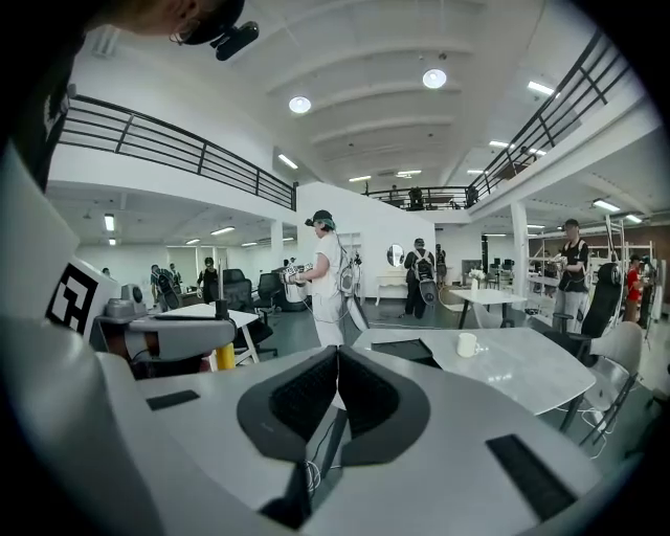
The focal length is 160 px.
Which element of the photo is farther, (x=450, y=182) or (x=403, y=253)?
(x=450, y=182)

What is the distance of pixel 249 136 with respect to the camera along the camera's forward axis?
3.15m

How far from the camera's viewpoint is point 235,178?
300.1 centimetres

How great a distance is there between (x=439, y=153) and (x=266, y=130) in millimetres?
6973

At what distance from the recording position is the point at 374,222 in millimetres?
4085

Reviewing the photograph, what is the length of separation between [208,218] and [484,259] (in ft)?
32.45

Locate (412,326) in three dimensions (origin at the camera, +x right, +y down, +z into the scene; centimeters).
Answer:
(141.4, 110.4, 271.1)

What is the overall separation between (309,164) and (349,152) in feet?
6.37

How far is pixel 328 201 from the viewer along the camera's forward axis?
434.4 centimetres

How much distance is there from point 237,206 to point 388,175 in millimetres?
7593

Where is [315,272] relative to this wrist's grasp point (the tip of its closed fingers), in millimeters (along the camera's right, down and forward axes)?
(-197, -4, 1345)

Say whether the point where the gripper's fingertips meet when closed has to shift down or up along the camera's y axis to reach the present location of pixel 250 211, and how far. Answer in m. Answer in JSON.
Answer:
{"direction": "up", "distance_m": 1.323}

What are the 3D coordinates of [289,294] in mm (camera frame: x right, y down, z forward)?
(-1149, 652, 3649)

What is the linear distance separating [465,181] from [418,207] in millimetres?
4450

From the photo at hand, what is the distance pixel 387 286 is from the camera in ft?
13.64

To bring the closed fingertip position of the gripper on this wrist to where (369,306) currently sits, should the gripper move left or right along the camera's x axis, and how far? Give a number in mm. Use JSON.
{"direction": "right", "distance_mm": 810}

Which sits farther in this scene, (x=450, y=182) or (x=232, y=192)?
(x=450, y=182)

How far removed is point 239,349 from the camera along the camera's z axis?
1.40 meters

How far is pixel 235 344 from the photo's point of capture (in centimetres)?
139.2

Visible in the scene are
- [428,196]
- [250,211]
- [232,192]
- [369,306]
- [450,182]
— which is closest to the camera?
[232,192]

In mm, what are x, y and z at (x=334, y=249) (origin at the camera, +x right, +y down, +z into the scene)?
(-30, -166, 1475)

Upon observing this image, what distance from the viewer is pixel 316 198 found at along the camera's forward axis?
444.1 cm

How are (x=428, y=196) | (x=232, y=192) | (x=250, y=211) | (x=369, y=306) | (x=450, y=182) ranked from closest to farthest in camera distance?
(x=232, y=192) < (x=250, y=211) < (x=369, y=306) < (x=428, y=196) < (x=450, y=182)

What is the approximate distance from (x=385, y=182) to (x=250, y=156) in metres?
7.10

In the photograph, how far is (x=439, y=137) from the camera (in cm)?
458.4

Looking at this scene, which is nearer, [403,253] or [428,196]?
[403,253]

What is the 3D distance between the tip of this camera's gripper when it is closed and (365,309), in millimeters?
3811
